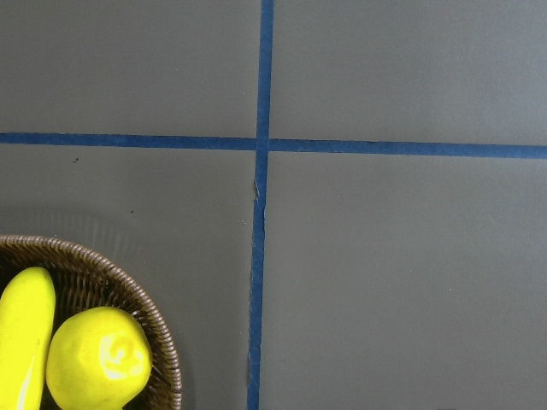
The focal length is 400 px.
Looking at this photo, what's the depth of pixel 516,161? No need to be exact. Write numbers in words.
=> Thirty-one centimetres
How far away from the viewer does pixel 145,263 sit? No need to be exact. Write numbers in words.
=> Thirty-four centimetres
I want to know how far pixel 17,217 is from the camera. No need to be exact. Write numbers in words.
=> Thirty-four centimetres
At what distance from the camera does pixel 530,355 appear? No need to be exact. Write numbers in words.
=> Thirty-two centimetres
